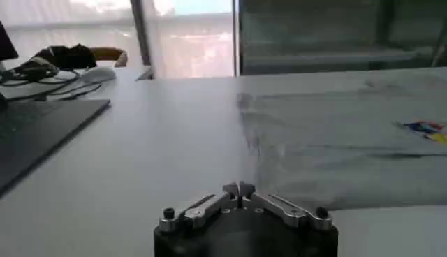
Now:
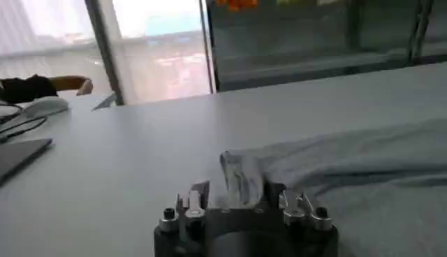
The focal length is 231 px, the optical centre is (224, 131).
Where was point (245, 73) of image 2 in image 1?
[268, 59]
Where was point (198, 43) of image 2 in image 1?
[226, 25]
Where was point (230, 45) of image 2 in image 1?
[257, 29]
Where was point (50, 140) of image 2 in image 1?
[109, 100]
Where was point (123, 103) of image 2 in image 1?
[152, 77]
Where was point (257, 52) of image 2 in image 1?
[283, 38]
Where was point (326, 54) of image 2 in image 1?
[351, 47]
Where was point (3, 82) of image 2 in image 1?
[52, 48]
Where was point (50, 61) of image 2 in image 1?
[91, 32]
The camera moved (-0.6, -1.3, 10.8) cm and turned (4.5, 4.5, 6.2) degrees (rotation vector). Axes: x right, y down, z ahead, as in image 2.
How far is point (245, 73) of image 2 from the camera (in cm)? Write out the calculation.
In image 1: (268, 59)
Lens distortion: small
Corrected for the turn = (268, 59) rotated by (-4.5, -4.5, -6.2) degrees = (242, 76)
Parallax in x = 242 - 245 = -3 px, too small to triangulate
Depth by eye ~ 111.9 cm
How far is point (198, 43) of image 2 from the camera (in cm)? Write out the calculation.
In image 1: (226, 25)
Lens distortion: small
Corrected for the turn = (226, 25) rotated by (-4.5, -4.5, -6.2) degrees = (198, 47)
Parallax in y = 47 - 43 = 4 px, too small to triangulate
Depth by eye ~ 159.1 cm
